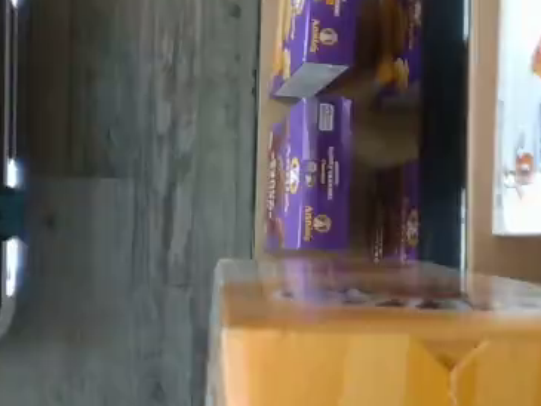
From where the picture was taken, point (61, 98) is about 1047 millimetres away.
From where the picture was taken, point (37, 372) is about 1025 millimetres away.
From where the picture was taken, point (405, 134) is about 1031 millimetres away.
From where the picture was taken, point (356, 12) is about 823 millimetres away.
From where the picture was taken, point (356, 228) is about 1009 millimetres away.
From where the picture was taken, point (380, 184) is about 970 millimetres away.
